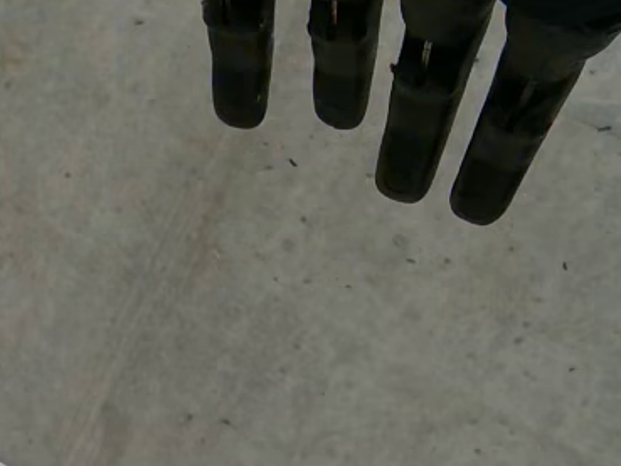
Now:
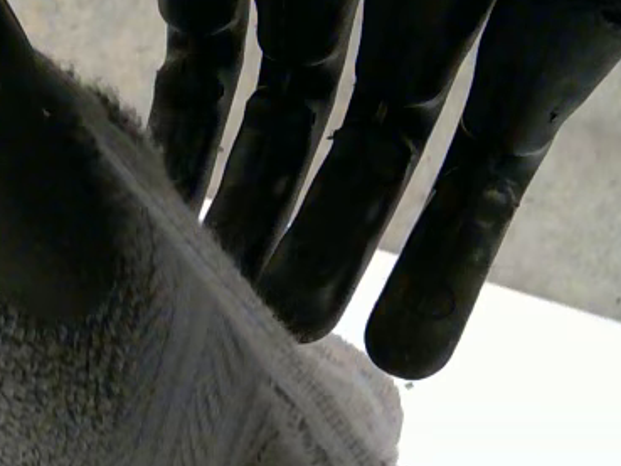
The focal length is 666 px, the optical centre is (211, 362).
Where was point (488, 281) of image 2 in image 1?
out of view
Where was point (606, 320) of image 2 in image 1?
out of view
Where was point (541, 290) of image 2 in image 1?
out of view
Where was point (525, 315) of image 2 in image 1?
out of view
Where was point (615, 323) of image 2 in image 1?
out of view
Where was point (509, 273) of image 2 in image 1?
out of view
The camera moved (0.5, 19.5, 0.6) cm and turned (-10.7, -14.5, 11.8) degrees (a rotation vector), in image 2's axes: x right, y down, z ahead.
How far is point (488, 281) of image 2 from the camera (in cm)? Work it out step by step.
Match in image 1: out of view, so can't triangulate
Depth: about 65.8 cm
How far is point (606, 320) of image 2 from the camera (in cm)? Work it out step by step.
Match in image 1: out of view, so can't triangulate
Depth: about 59.2 cm
